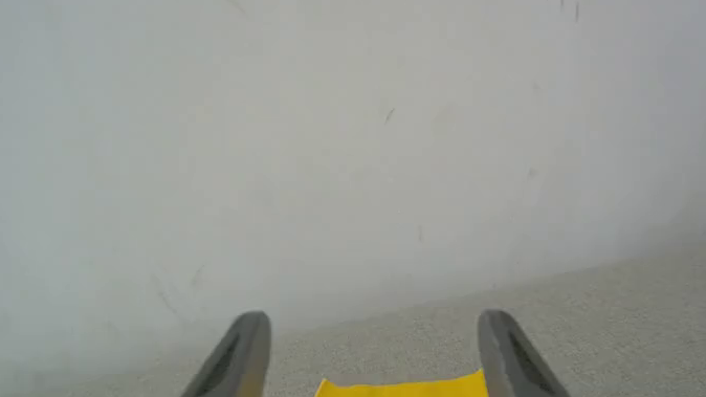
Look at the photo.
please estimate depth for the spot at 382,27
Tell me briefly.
42.6 cm.

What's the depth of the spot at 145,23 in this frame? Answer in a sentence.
It's roughly 39.5 cm from the lens.

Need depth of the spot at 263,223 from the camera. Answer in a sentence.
The camera is 49.3 cm from the spot at 263,223.

